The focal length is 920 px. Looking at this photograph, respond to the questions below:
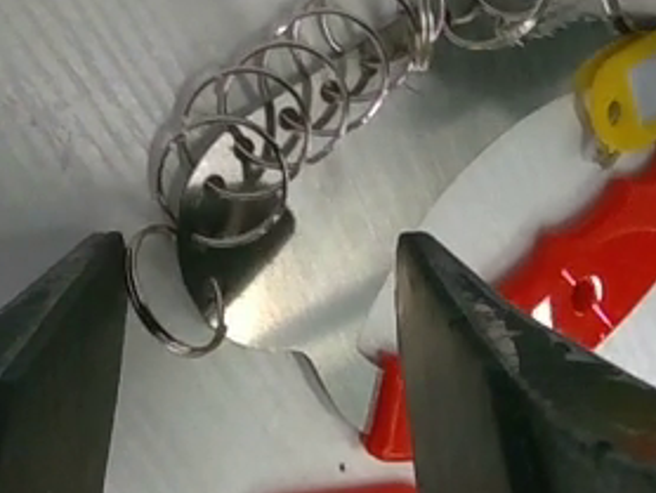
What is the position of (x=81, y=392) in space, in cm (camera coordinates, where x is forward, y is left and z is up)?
(11.3, 3.0, -1.8)

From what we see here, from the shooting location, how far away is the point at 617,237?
211 mm

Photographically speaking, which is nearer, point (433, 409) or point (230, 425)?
point (433, 409)

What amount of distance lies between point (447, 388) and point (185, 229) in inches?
2.51

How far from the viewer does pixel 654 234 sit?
217 millimetres

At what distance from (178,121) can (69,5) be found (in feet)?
0.087

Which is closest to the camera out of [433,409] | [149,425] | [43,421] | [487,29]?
[43,421]

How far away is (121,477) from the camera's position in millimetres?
158

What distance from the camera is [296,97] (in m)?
0.164

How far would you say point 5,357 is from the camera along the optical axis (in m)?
0.093

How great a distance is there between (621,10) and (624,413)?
0.468 feet

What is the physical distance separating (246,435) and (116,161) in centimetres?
5.6

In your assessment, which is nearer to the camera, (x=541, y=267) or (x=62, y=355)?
(x=62, y=355)

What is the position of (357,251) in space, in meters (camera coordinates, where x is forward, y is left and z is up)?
(0.177, -0.005, -0.001)

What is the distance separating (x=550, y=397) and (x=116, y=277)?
0.074m

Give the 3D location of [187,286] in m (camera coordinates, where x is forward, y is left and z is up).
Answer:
(0.157, 0.024, -0.007)

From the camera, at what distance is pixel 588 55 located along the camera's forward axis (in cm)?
20.3

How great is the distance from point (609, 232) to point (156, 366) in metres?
0.107

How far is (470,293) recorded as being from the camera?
116 mm

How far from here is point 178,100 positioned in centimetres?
15.2

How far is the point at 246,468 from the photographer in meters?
0.172

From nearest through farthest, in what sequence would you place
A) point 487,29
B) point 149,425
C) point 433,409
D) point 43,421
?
point 43,421, point 433,409, point 149,425, point 487,29
